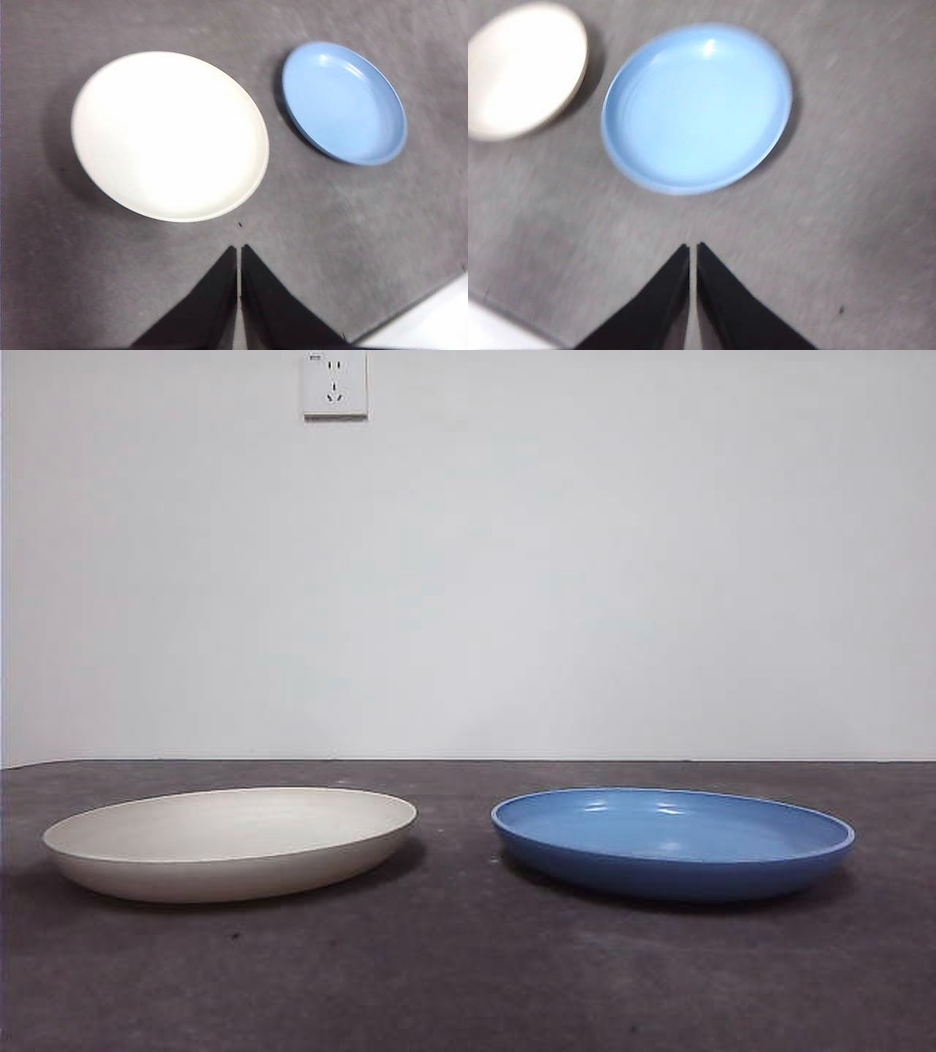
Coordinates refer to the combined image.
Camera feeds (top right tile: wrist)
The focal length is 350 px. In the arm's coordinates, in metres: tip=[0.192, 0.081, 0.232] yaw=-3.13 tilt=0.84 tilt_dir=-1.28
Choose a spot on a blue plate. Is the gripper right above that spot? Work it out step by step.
Blue plate: at (697, 108)
Spot straight below the gripper: (760, 302)
Offset right in the image ≈ -0.053 m
Offset up in the image ≈ 0.200 m
Image right, in the arm's axes = (cos(yaw), sin(yaw)) = (cos(-3.13), sin(-3.13)) = (-1.000, -0.012)
Image up, in the arm's axes = (-sin(yaw), cos(yaw)) = (0.012, -1.000)
Move = offset right * image right + offset up * image up = -0.053 * (-1.000, -0.012) + 0.200 * (0.012, -1.000) = (0.055, -0.199) m
Target = tip + move = (0.192, 0.081) + (0.055, -0.199) = (0.247, -0.118) m
Distance to move = sqrt(0.055^2 + (-0.199)^2) = 0.206 m
Lined up (within 0.02 m)? 0.206 >= 0.02, so no
